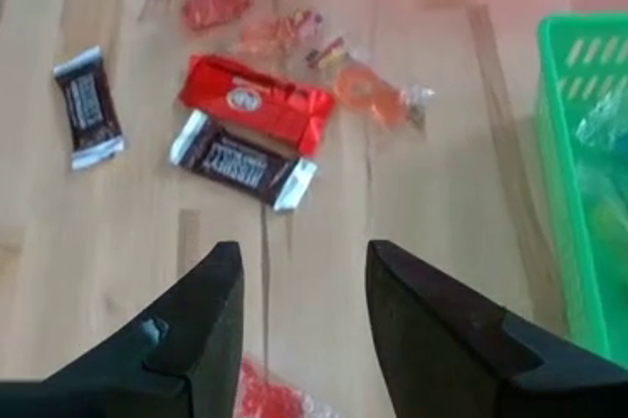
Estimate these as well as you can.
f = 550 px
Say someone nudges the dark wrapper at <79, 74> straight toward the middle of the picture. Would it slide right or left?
right
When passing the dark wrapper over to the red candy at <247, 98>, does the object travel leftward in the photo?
no
